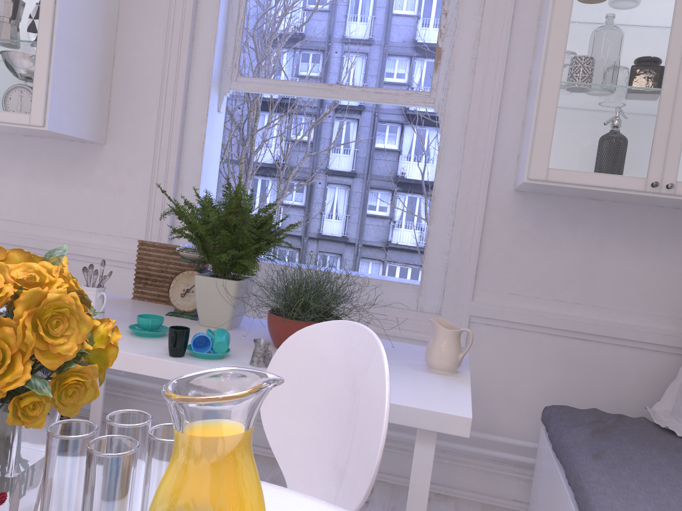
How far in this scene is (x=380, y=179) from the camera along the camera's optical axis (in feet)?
19.0

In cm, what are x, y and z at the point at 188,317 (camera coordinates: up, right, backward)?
(-22, -54, -210)

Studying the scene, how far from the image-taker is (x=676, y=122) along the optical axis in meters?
1.83

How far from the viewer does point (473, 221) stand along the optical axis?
235cm

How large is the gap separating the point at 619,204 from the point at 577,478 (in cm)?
114

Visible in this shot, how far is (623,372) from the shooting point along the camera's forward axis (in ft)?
7.44

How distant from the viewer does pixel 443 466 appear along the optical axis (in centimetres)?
241

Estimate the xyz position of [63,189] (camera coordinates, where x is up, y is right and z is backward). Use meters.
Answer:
(0.30, -1.28, -2.73)

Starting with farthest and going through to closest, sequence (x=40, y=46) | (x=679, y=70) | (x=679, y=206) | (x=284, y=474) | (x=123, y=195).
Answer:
(x=123, y=195) → (x=40, y=46) → (x=679, y=206) → (x=679, y=70) → (x=284, y=474)

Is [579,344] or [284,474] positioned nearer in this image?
[284,474]

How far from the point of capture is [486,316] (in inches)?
92.1

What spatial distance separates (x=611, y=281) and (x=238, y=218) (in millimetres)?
1434

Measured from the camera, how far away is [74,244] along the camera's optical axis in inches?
106

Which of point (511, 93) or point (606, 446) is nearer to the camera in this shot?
point (606, 446)

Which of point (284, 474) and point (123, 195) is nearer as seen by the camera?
point (284, 474)

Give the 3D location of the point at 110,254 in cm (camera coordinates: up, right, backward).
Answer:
(0, -104, -266)

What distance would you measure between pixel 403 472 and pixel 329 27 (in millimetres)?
1926

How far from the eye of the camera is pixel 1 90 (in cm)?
232

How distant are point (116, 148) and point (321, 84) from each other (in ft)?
3.17

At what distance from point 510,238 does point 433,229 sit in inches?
12.0

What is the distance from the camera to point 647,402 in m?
2.25

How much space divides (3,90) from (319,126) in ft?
12.4

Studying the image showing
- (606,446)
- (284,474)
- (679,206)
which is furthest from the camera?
(679,206)
